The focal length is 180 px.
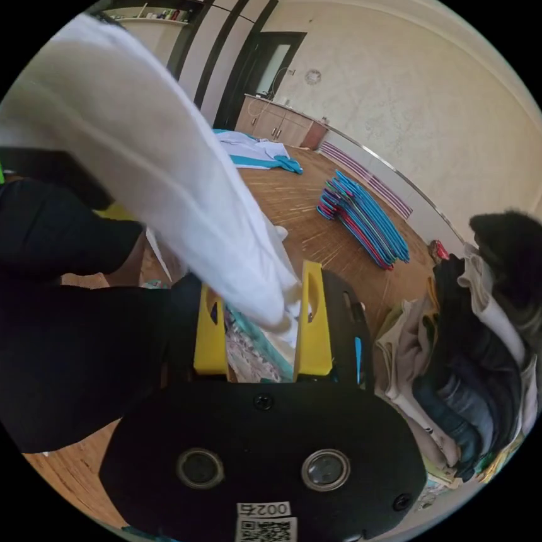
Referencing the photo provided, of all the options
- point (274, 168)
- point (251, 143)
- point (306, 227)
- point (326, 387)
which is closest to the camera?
point (326, 387)

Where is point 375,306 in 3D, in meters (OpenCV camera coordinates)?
(0.259, 0.089, 0.392)

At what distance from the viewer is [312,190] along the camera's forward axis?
0.70m

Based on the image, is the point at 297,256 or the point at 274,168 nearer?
the point at 297,256

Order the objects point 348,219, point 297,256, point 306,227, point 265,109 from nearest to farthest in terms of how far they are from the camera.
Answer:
point 297,256, point 306,227, point 348,219, point 265,109

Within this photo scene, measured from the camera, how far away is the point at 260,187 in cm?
49.7

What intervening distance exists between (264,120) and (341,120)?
917 mm

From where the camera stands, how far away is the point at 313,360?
0.06 m

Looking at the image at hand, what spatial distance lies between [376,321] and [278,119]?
2181mm

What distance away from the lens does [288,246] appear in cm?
37.5

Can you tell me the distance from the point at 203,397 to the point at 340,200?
0.60 m

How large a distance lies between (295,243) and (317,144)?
2.03 metres

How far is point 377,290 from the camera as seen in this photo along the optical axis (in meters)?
0.44

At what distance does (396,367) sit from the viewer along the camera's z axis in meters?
0.22

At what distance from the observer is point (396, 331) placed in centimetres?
28.3

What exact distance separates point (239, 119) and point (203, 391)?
278.5 centimetres

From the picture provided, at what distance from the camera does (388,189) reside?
1520 mm

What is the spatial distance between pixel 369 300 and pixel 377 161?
1900 mm

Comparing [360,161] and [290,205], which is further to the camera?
[360,161]

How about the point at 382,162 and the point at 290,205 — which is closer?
the point at 290,205

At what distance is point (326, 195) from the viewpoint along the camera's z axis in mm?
524

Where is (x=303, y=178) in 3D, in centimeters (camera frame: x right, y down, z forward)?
(15.6, -43.2, 75.7)

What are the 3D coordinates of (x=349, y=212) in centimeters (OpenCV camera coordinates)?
(27.2, -20.0, 55.5)
